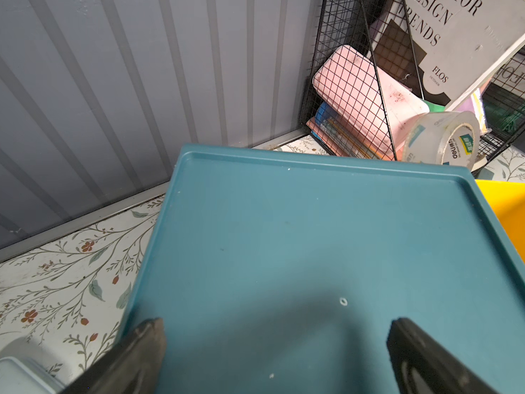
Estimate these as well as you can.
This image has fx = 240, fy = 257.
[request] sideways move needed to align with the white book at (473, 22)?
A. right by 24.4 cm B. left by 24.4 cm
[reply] A
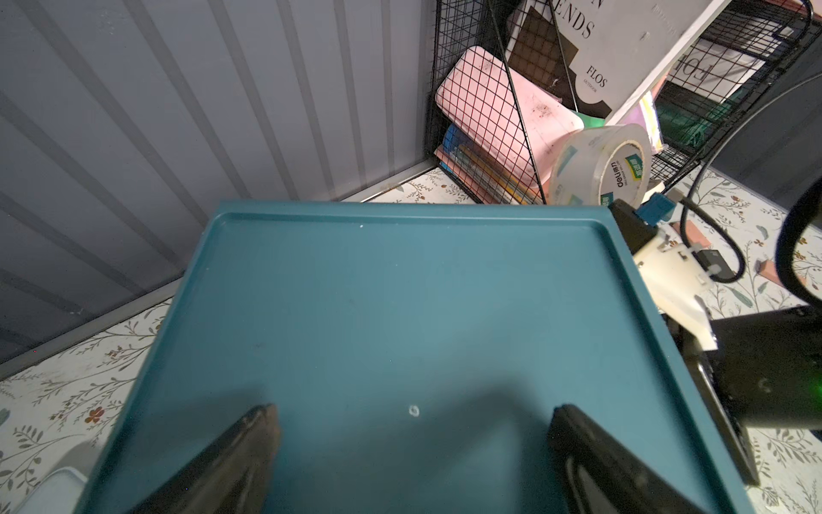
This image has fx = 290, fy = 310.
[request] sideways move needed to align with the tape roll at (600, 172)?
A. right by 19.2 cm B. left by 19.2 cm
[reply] A
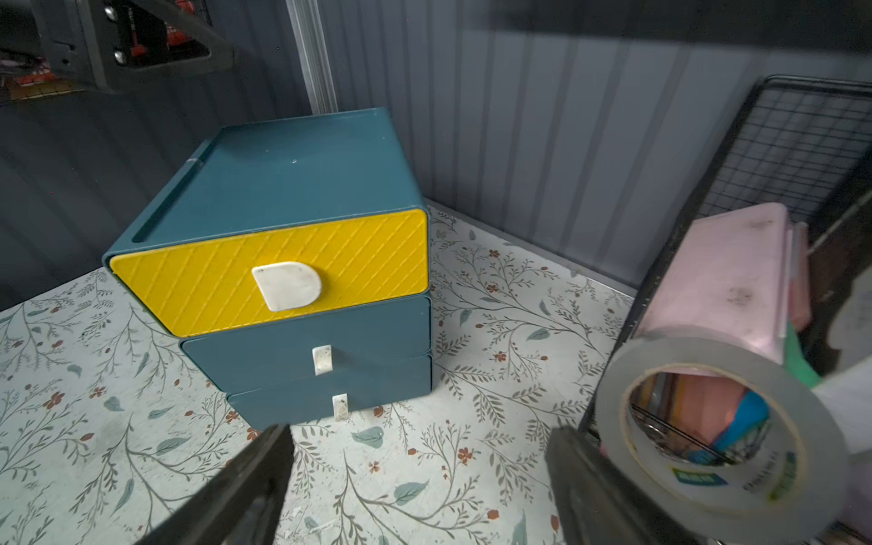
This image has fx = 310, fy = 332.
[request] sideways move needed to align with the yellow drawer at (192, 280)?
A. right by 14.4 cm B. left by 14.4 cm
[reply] B
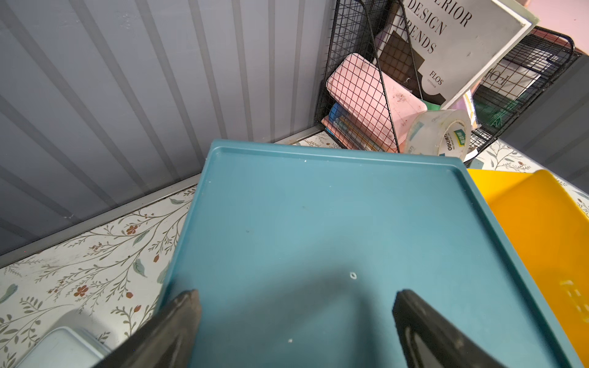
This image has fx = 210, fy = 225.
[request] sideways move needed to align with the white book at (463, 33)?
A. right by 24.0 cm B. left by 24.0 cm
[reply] A
